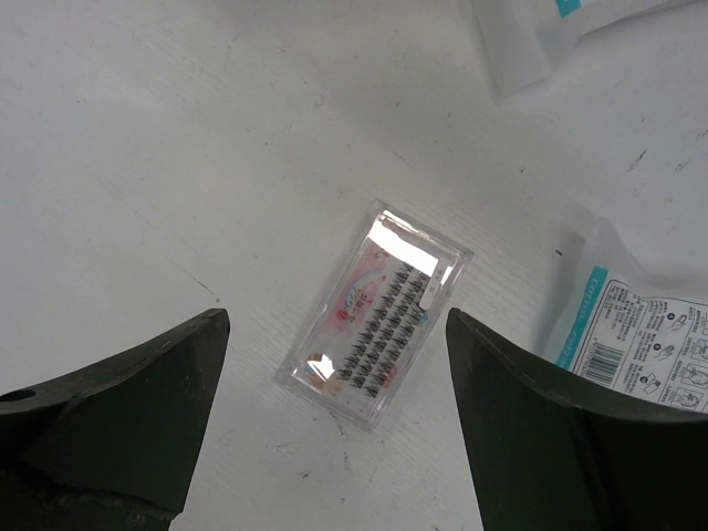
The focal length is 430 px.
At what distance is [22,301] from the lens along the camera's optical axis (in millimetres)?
268

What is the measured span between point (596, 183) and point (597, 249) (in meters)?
0.05

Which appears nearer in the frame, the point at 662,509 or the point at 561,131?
the point at 662,509

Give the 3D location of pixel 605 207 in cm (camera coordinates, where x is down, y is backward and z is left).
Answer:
(-3.7, -24.6, -14.4)

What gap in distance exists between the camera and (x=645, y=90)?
24.5 cm

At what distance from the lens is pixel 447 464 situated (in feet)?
0.81

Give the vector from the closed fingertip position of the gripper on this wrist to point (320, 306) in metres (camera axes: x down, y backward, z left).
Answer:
(0.004, -0.106, 0.014)

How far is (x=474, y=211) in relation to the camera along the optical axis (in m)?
0.25

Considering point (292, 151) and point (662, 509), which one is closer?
point (662, 509)

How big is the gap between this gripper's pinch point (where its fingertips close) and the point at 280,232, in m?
0.12

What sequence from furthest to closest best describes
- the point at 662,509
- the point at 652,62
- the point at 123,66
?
the point at 123,66, the point at 652,62, the point at 662,509

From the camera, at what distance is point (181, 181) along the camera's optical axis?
263mm

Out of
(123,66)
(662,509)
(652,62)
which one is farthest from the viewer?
(123,66)

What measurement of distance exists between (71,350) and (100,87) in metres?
0.16

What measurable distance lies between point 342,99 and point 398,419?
0.19 metres

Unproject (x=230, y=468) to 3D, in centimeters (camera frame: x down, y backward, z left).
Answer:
(11.7, -25.7, 7.4)

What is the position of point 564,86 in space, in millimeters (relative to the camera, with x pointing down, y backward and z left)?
(-107, -248, -122)

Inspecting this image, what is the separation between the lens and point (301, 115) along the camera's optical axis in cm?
25.8

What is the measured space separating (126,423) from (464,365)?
0.294 ft

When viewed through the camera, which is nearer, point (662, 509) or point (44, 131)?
point (662, 509)

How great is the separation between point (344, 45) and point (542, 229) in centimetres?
15.9

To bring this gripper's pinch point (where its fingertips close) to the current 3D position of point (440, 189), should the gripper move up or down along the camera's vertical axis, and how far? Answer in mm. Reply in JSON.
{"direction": "up", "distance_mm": 64}

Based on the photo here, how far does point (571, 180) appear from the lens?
247 mm

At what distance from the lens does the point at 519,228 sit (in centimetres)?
24.8

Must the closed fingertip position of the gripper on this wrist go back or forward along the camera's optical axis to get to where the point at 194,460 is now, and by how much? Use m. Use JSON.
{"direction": "back", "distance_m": 0.029}

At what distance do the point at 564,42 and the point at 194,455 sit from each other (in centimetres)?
25.0

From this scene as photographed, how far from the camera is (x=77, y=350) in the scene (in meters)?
0.27
